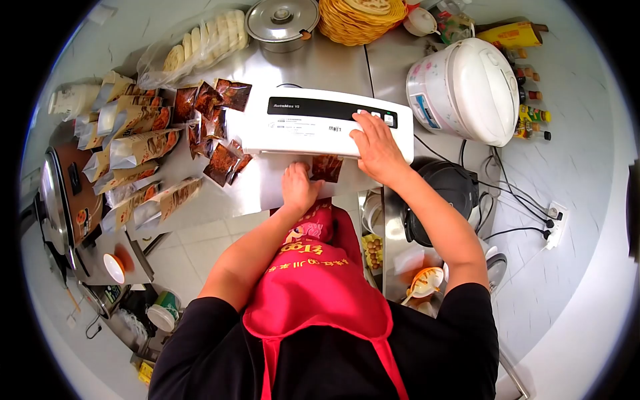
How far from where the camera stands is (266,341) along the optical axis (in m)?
0.181

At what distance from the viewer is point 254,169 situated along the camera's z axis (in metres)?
0.529

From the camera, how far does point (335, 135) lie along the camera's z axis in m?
0.402

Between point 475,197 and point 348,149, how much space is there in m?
0.500

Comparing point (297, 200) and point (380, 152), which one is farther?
point (297, 200)

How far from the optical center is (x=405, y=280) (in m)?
0.778

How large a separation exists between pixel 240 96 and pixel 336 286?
0.500 m

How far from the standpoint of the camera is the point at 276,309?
0.827 feet

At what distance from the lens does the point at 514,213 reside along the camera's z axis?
2.078 ft

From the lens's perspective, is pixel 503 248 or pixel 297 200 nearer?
pixel 297 200

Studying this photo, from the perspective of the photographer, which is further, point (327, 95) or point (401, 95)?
point (401, 95)

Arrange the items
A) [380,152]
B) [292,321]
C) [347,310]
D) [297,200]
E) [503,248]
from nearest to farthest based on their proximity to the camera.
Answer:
[292,321], [347,310], [380,152], [297,200], [503,248]

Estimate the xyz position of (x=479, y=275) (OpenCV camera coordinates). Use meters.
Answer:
(0.260, 0.114, 0.277)

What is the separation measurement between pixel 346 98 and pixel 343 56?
0.233 meters

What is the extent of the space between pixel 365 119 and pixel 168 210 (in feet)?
1.489

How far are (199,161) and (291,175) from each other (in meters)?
0.281

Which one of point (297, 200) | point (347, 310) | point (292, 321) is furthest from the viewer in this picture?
point (297, 200)

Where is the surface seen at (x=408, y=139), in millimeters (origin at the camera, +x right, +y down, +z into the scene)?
(177, -164, 431)

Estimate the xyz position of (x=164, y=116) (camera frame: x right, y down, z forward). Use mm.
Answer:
(-449, -253, 369)

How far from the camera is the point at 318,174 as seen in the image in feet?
1.762

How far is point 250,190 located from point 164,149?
281mm

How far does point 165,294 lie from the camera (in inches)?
53.89

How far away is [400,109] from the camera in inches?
16.58
